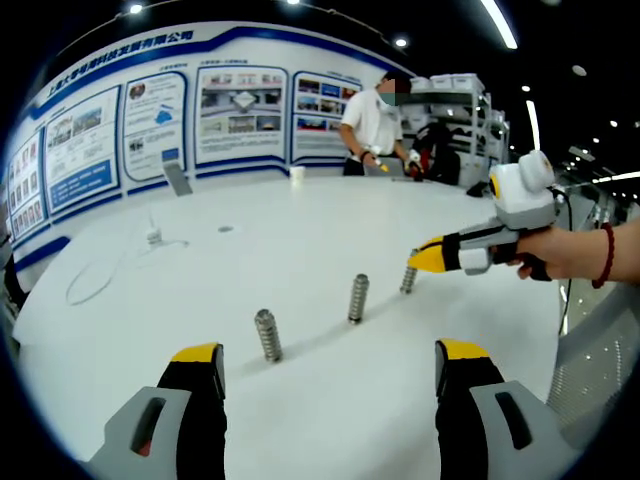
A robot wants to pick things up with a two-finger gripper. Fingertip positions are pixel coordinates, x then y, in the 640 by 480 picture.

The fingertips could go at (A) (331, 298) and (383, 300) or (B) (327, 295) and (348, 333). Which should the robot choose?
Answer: A

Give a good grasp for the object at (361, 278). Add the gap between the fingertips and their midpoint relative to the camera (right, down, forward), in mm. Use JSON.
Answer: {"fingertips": [[339, 304], [375, 297]], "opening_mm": 40, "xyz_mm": [33, 57, 211]}

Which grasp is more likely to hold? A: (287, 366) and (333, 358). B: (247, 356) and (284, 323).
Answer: B

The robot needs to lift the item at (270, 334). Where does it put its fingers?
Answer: [[255, 330], [284, 350]]

